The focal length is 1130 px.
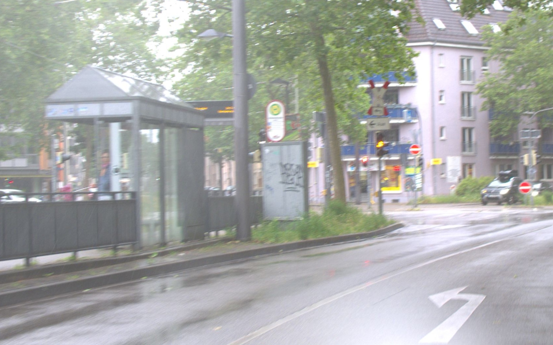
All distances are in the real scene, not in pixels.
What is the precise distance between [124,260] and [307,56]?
15903mm

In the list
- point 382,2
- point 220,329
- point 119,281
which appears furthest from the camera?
point 382,2

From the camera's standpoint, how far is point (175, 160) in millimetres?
20296

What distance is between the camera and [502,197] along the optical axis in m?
67.5

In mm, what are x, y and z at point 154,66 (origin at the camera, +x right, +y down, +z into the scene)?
(-8407, -7275, 77994)

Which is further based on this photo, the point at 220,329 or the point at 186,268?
the point at 186,268

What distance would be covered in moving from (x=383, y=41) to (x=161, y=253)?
20.8 m

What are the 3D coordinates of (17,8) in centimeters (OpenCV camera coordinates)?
(-1087, -684, 4740)

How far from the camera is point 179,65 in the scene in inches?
3135

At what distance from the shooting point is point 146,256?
18121 mm

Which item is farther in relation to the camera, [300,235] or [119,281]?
[300,235]

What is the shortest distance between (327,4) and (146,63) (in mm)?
49094

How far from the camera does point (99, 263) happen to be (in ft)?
54.0

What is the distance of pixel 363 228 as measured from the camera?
104 ft

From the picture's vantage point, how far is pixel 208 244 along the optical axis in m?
21.8

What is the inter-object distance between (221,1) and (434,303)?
73.7 feet

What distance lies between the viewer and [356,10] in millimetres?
33373

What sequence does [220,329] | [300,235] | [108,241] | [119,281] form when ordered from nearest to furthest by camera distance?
[220,329] → [119,281] → [108,241] → [300,235]

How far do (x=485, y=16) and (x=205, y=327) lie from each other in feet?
65.9

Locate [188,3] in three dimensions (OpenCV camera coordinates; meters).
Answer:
(-2.65, -5.08, 34.15)

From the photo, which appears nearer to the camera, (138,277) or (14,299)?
(14,299)

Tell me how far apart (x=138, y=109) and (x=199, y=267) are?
2810mm

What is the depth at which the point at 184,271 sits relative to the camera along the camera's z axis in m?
18.1
